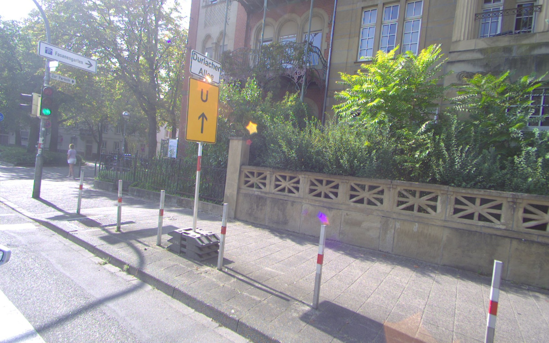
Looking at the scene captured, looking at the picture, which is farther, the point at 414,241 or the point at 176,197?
the point at 176,197

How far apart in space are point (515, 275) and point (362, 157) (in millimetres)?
3053

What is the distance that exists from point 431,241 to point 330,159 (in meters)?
2.45

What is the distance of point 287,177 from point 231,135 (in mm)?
2034

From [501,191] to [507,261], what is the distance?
114 centimetres

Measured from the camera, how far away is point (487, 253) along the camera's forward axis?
4.70 meters

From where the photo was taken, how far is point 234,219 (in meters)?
7.28

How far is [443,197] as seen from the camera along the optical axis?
5.05 metres

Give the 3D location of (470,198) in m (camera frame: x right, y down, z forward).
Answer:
(3.49, 0.34, 5.07)

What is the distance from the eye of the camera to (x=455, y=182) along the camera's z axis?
199 inches

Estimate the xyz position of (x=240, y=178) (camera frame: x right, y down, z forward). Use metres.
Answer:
(-0.93, -0.02, 7.31)

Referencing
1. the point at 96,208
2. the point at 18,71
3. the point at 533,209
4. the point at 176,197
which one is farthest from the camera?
the point at 18,71

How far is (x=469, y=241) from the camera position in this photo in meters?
4.82

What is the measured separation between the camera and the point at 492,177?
16.5ft

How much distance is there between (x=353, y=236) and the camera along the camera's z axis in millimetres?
5775

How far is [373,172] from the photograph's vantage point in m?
5.73

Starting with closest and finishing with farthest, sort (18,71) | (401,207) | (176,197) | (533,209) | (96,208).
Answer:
1. (533,209)
2. (401,207)
3. (96,208)
4. (176,197)
5. (18,71)

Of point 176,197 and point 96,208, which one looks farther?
point 176,197

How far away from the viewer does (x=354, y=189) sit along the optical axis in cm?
640

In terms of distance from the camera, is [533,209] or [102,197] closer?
[533,209]

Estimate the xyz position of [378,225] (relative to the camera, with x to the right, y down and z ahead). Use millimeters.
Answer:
(2021, 884, 5564)

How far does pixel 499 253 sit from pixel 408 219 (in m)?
1.42

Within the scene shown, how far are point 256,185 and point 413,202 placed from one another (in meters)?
3.58
